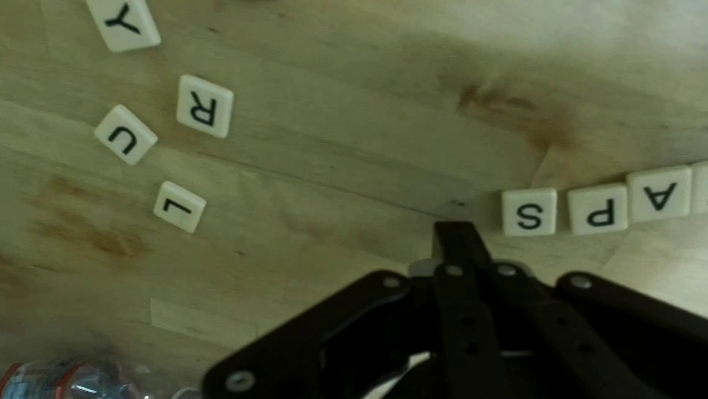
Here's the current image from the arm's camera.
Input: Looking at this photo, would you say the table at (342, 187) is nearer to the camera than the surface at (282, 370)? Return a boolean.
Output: false
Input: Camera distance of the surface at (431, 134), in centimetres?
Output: 15.7
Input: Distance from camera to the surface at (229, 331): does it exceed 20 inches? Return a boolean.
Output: false
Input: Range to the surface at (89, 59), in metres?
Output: 0.168
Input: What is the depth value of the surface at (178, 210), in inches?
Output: 7.6
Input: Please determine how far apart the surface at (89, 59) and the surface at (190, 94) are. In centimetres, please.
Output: 4.0
